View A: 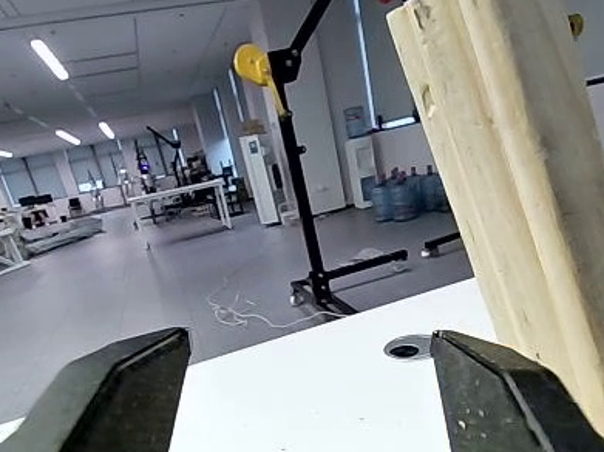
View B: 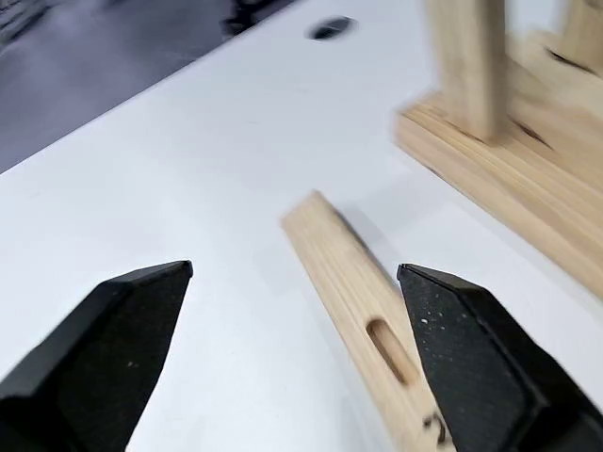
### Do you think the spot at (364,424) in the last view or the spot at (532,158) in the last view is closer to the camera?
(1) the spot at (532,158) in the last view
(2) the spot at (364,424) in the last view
2

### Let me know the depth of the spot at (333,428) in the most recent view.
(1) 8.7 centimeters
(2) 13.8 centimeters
2

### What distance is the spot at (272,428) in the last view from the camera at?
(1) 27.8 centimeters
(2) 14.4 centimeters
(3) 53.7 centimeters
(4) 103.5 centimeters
2

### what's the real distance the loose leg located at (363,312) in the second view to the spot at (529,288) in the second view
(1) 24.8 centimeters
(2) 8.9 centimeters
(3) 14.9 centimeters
2

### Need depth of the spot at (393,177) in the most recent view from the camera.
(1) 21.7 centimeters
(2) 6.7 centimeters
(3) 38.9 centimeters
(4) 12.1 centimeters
1

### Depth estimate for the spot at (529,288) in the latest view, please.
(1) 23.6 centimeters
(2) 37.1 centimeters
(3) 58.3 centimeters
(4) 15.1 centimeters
4

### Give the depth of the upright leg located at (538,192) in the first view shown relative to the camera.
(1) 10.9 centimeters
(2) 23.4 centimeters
1

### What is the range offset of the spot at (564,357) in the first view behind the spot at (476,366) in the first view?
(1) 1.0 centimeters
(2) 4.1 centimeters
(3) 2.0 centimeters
2

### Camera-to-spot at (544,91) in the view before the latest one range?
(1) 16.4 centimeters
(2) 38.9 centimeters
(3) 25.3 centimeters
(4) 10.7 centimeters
4

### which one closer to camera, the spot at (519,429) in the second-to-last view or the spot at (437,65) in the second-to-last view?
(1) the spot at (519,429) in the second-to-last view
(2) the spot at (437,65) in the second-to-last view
1

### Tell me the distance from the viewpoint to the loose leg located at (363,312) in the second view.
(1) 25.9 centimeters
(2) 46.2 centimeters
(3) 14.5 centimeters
3

